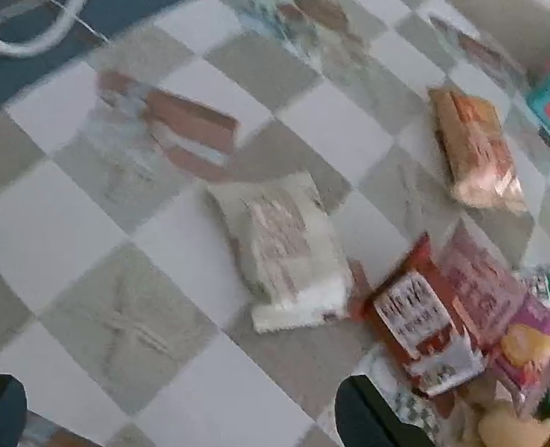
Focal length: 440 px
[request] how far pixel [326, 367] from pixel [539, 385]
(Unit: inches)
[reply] 5.2 inches
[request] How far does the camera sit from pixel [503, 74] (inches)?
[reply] 16.3 inches
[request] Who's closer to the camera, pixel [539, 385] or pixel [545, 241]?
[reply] Pixel [539, 385]
